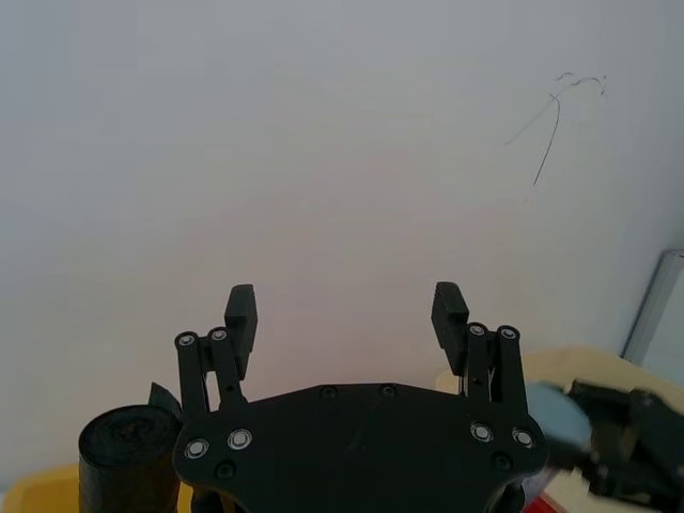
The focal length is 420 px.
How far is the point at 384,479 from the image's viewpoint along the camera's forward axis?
0.089 m

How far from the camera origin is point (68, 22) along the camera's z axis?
278 millimetres

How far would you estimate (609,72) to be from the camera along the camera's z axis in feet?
1.806

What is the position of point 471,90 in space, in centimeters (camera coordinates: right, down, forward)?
(14.1, -18.6, 45.6)

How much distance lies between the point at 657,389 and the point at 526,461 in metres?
0.631

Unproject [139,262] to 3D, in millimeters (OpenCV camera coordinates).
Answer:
(-169, 1, 348)

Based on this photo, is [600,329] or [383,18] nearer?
[383,18]

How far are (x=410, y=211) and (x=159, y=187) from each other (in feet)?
0.851

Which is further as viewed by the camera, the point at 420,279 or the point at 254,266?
the point at 420,279

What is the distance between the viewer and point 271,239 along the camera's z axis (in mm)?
399

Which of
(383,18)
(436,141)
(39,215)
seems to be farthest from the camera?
(436,141)

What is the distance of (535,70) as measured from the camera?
0.490m

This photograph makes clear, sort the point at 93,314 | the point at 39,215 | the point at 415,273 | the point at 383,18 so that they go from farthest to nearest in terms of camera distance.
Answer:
the point at 415,273, the point at 383,18, the point at 93,314, the point at 39,215

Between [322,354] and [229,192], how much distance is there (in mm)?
209

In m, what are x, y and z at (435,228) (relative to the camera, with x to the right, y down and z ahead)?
(0.109, -0.039, 0.496)

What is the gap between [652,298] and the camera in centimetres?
80.5

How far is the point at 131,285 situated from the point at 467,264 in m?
0.388

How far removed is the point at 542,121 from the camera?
1.713 feet

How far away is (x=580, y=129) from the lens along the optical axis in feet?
1.844

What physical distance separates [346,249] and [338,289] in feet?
0.146

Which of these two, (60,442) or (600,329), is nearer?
(60,442)

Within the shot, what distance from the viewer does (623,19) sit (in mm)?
530

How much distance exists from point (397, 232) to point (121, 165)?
0.277 metres
